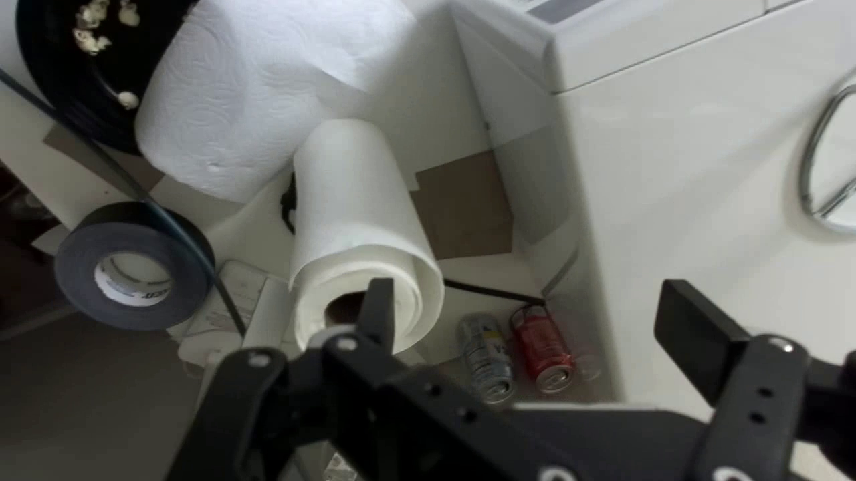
Input: Which horizontal direction does the paper towel roll at (x=361, y=242) take toward the tape roll at (x=132, y=278) in this image, right or left?
Options: left | right
Output: left
Input: Relative to where the paper towel roll at (x=361, y=242) is, is the tape roll at (x=132, y=278) farther from the lens or closer to it?
Options: closer | farther
Output: farther
Input: Is the tape roll at (x=132, y=278) less than 200 mm wide?
Options: Yes | No
Output: Yes
